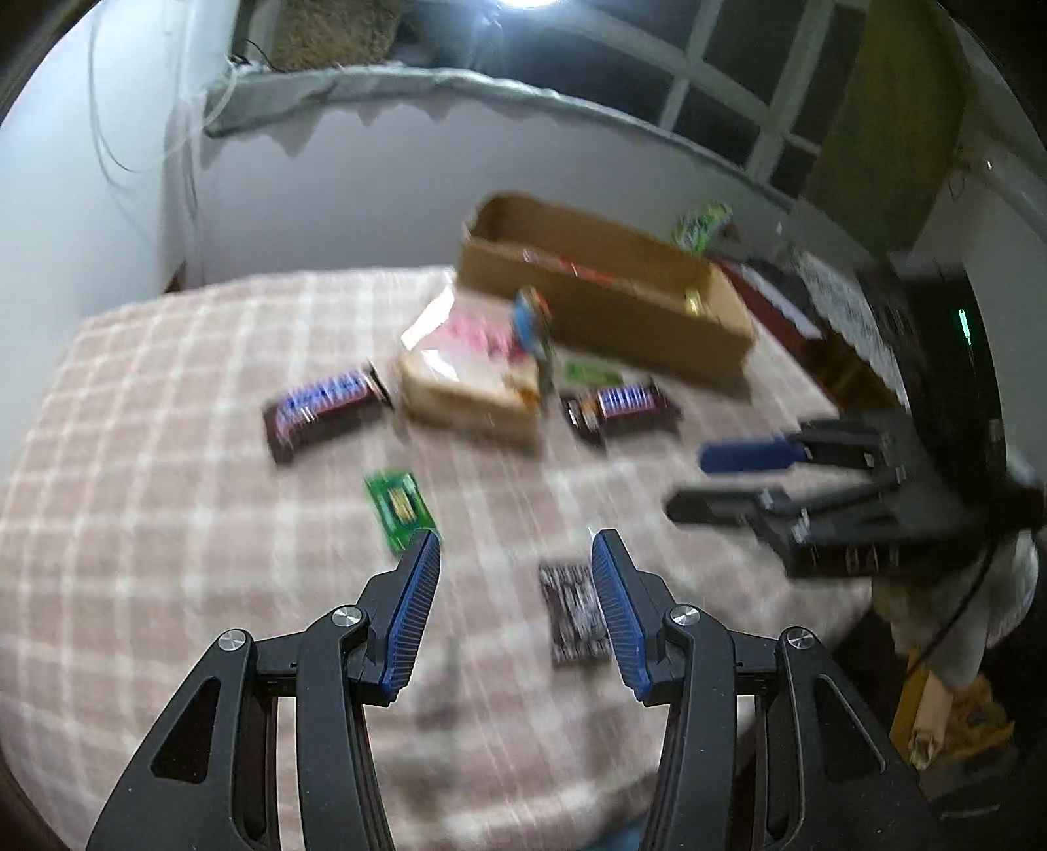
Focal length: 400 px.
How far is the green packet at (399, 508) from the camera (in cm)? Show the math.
Physical size ≈ 2.4 cm
Edges: (378, 518), (423, 498)
Size in pixels = √((423 − 378)² + (518 − 498)²) = 49 px
Depth = focal length × physical size / size in pixels = 400 × 2.4 / 49 = 19.6 cm
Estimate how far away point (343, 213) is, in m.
0.601
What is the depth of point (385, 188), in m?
0.596
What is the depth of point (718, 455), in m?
0.198
